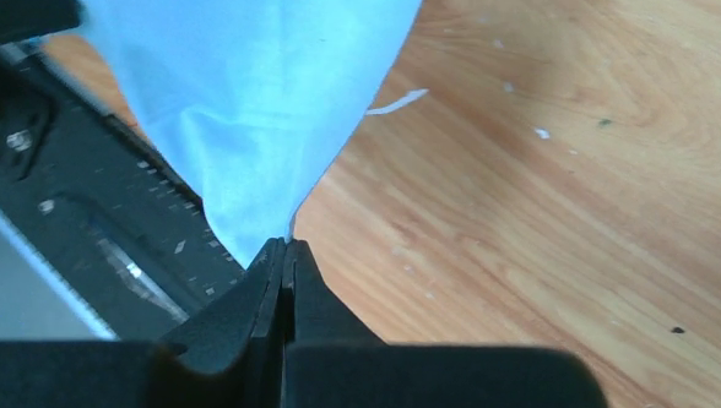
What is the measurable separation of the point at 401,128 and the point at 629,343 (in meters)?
0.144

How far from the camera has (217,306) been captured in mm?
90

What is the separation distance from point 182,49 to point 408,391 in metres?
0.141

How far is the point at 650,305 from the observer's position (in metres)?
0.246

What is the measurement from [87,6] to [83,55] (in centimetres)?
22.4

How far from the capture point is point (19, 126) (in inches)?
14.28

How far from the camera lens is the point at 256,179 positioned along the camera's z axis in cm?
15.1

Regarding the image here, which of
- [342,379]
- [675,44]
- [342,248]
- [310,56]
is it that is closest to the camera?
[342,379]

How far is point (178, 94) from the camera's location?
15.5cm

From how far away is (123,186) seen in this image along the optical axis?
343 millimetres

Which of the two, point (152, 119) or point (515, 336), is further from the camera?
point (515, 336)

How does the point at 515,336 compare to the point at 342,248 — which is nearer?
the point at 515,336

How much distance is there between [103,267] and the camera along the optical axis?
13.88 inches

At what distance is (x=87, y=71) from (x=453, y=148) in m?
0.253

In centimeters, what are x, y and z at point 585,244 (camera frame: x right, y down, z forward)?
(10.2, 1.8, 25.1)

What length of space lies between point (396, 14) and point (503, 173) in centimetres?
13.2

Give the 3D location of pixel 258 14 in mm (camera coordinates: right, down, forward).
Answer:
(-29, -54, 144)

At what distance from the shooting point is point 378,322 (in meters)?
0.291

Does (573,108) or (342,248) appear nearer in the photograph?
(573,108)

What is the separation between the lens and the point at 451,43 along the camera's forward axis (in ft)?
0.852

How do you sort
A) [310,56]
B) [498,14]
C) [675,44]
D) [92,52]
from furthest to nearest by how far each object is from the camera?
[92,52] → [498,14] → [675,44] → [310,56]

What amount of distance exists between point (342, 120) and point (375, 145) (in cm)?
13.1

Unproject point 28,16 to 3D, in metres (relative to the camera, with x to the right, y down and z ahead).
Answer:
(-0.098, -0.055, 0.144)
